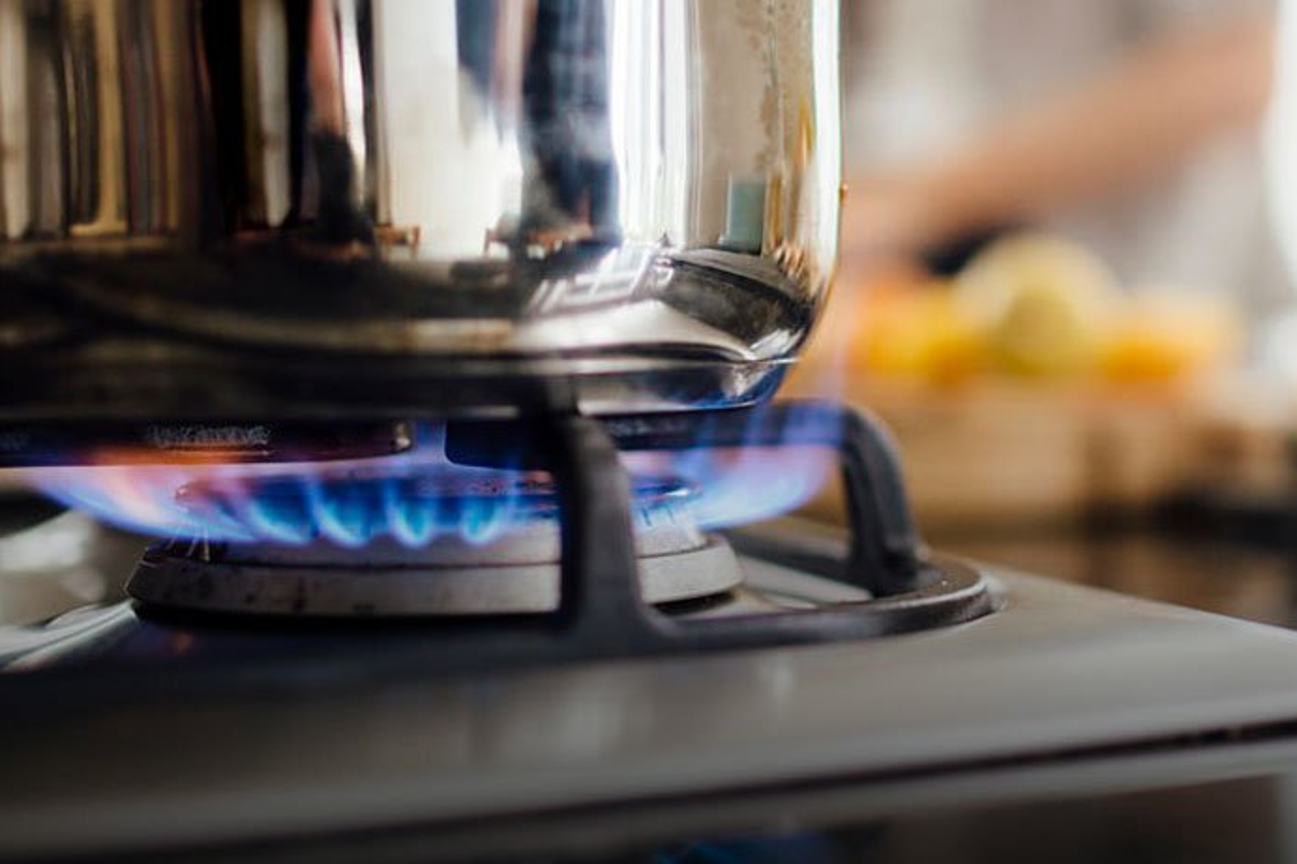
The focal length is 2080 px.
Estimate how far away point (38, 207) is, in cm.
24.7
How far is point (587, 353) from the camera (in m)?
0.26
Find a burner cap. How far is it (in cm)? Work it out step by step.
Location: (426, 565)
Endpoints: (134, 578), (728, 546)
Apparent span = √((728 − 134)² + (578 − 546)²) = 595 px
Physical span ≈ 7.5 cm
Distance from the camera = focal length × physical span / apparent span = 2080 × 7.5 / 595 = 26.2 cm
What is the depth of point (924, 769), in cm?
22.9
